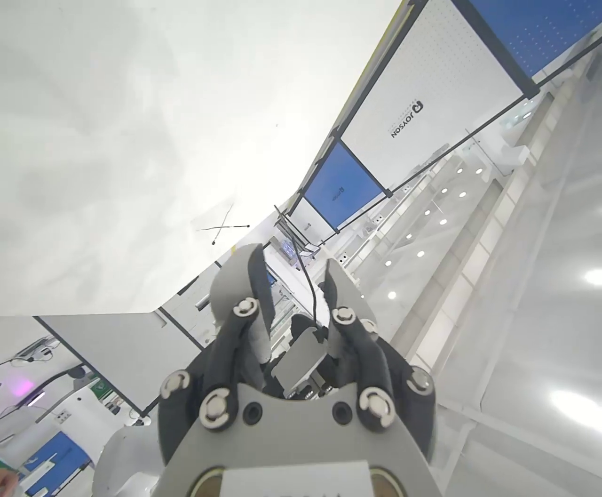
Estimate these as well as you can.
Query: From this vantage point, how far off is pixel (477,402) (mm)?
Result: Around 2578 millimeters.
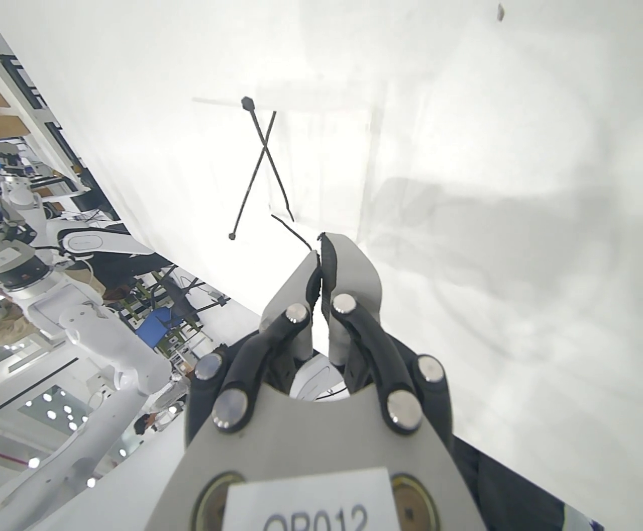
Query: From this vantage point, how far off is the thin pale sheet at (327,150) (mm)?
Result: Around 142 millimeters.
